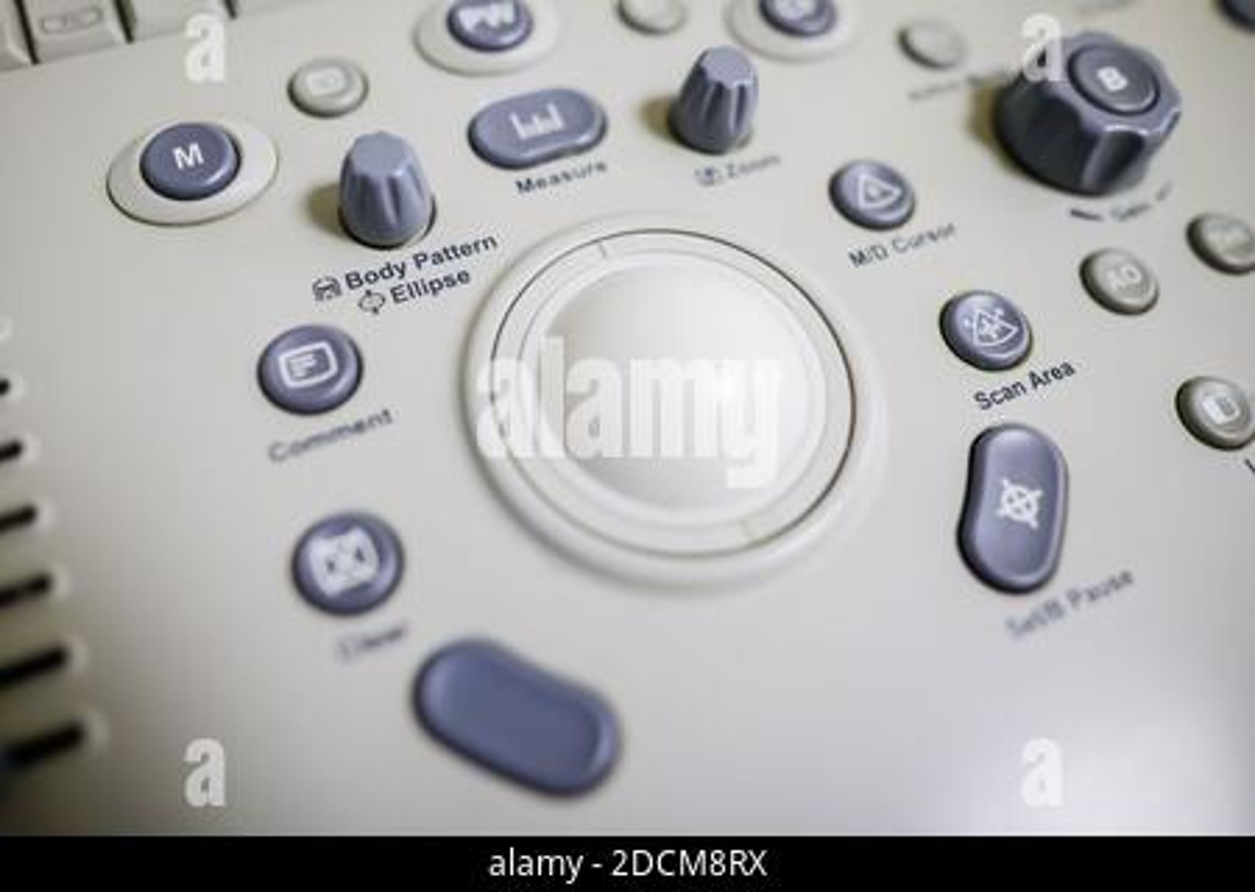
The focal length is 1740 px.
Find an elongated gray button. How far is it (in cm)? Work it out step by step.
Pixel: (517, 717)
Endpoints: (419, 673), (612, 765)
Span in pixels = √((612 − 419)² + (765 − 673)²) = 214 px
True span ≈ 2.6 cm
Depth = focal length × true span / span in pixels = 1740 × 2.6 / 214 = 21.1 cm
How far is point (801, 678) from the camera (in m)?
0.219
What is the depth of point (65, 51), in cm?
24.6
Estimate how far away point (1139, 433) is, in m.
0.242
